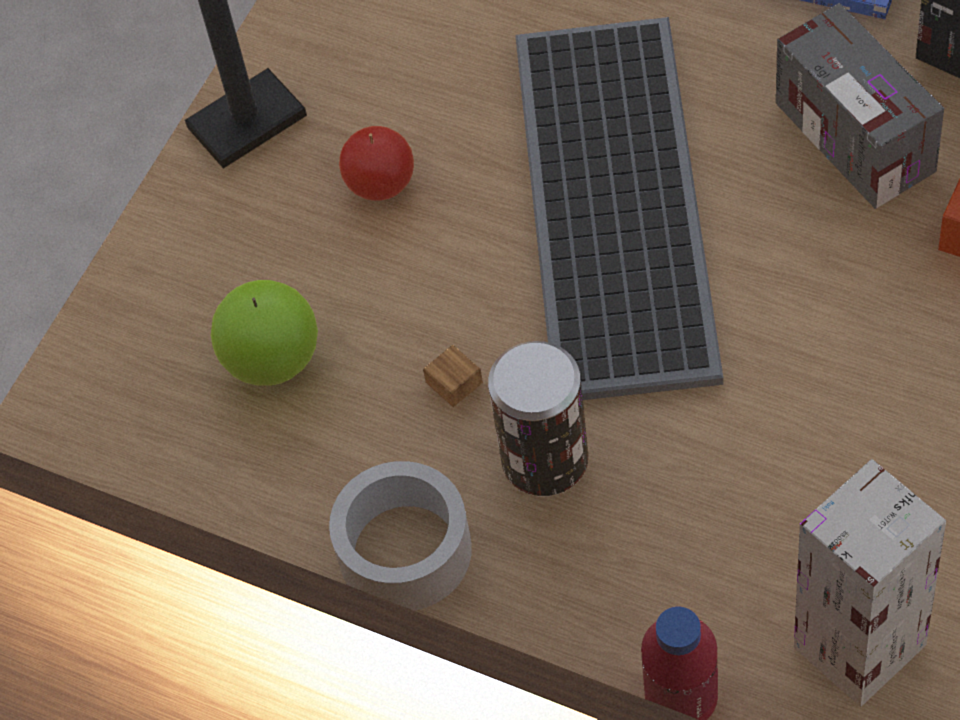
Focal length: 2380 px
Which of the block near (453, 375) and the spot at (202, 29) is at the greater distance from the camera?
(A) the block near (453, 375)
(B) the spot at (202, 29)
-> (B)
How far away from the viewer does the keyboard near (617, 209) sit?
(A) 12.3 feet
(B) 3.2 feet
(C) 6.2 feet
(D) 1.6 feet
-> (C)
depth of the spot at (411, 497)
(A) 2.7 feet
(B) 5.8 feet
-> (B)
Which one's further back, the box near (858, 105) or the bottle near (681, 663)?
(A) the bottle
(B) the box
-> (B)
